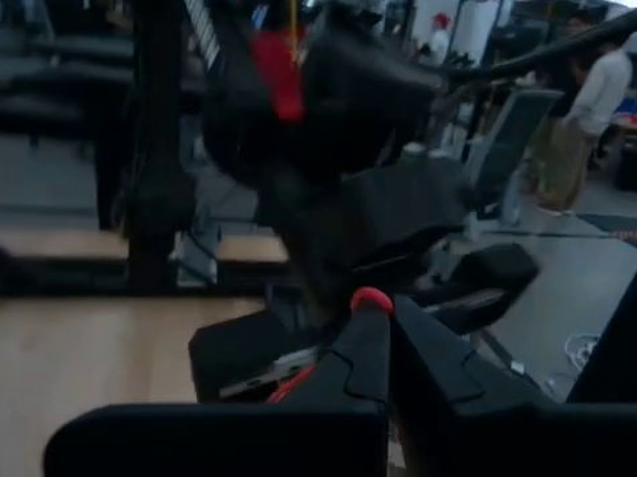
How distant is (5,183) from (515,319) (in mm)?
2938

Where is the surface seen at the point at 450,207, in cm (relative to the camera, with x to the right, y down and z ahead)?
(5.8, -1.4, 18.5)

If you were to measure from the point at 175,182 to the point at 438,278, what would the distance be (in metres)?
0.368

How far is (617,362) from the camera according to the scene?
77.5 centimetres

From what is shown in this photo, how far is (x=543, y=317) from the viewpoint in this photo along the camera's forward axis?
2.163 metres

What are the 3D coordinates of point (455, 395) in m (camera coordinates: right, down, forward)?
(0.019, 0.022, 0.059)

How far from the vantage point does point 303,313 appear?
1.847ft

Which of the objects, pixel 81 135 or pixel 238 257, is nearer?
pixel 238 257

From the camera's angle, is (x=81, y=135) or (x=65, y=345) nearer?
(x=65, y=345)

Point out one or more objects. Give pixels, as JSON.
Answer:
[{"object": "red cord", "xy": [370, 301]}]

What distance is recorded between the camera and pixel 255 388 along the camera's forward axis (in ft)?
0.631

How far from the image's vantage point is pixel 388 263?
0.682ft

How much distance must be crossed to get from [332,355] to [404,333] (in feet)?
0.057

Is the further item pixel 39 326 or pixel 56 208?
pixel 56 208

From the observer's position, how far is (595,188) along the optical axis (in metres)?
4.869

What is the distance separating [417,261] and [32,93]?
3.047ft

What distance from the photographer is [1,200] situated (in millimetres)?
2387

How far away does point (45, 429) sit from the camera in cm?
37.7
